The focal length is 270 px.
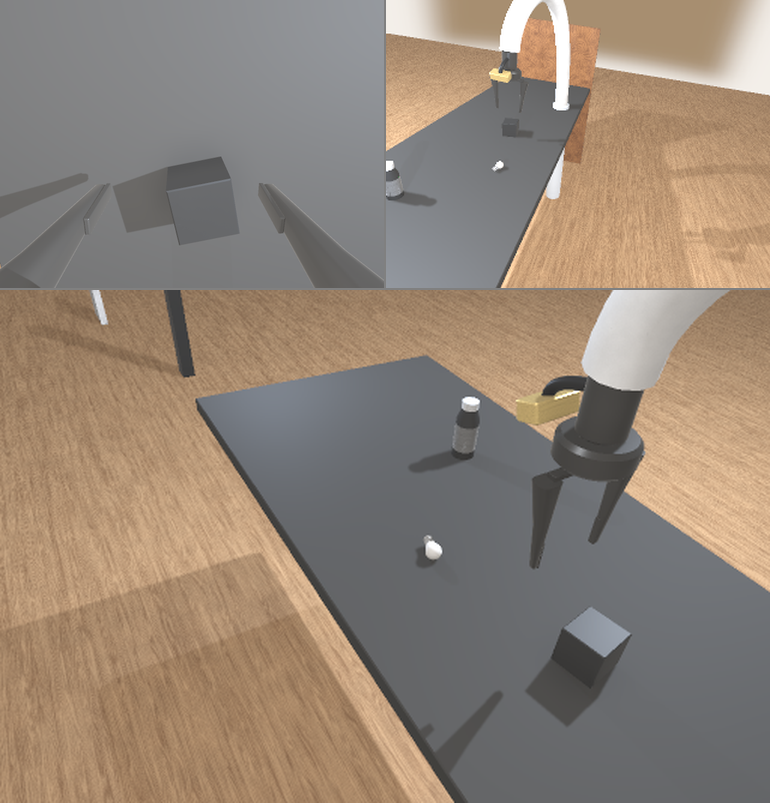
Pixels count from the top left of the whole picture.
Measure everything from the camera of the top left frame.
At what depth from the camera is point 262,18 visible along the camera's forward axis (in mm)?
256

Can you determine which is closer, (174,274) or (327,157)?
(327,157)

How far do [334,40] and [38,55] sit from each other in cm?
28.3

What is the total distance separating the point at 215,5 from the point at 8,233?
32.9 centimetres

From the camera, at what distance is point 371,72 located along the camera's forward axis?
0.276 metres

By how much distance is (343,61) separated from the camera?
27.2 centimetres

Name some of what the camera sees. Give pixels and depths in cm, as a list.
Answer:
- block (201, 201): 24.4 cm

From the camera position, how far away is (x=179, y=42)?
0.848 feet

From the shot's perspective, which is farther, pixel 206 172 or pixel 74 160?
pixel 74 160

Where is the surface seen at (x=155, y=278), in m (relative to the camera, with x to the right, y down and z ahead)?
(-0.046, 0.168, 0.340)

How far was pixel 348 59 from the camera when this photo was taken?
27.1 cm

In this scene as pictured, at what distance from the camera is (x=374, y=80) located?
0.279 m

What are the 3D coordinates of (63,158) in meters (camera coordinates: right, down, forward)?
(-0.135, 0.015, 0.287)

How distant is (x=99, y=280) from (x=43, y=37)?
28.0 cm

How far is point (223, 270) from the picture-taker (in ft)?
1.120

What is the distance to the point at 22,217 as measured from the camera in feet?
1.000

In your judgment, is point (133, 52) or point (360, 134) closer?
point (133, 52)

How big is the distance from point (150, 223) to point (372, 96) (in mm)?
277
